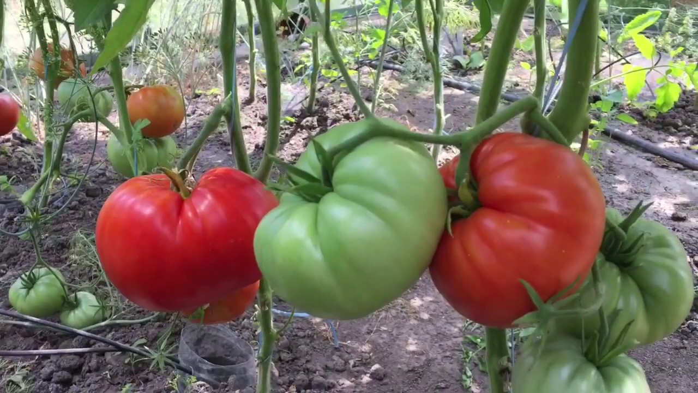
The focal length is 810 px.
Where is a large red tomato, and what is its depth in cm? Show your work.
Position in the image: (520, 229)
Edges: (467, 317), (567, 148)
Size in pixels = √((567 - 467)² + (317 - 148)²) = 196 px
True size ≈ 9.7 cm
Depth = focal length × true size / size in pixels = 810 × 9.7 / 196 = 40.1 cm
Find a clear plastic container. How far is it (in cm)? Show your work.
Position in the image: (218, 355)
Edges: (181, 333), (256, 377)
Size in pixels = √((256 - 181)² + (377 - 333)²) = 87 px
True size ≈ 9.2 cm
Depth = focal length × true size / size in pixels = 810 × 9.2 / 87 = 85.7 cm
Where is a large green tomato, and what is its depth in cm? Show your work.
Position in the image: (354, 228)
Edges: (283, 299), (430, 155)
Size in pixels = √((430 - 283)² + (299 - 155)²) = 206 px
True size ≈ 10.1 cm
Depth = focal length × true size / size in pixels = 810 × 10.1 / 206 = 39.7 cm
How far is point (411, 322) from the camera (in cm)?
99.4
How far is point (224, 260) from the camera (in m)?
0.483
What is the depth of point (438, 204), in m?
0.400
